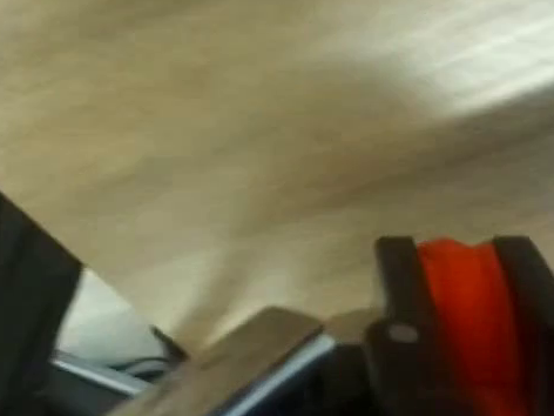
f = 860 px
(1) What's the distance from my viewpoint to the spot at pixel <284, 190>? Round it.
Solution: 26 centimetres
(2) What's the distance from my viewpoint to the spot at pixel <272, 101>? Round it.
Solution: 24 centimetres
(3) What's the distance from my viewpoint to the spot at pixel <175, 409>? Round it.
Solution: 11 centimetres
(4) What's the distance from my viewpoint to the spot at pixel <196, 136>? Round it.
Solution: 25 centimetres
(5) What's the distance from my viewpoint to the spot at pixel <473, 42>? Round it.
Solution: 22 centimetres
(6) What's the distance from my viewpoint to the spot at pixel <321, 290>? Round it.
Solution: 30 centimetres
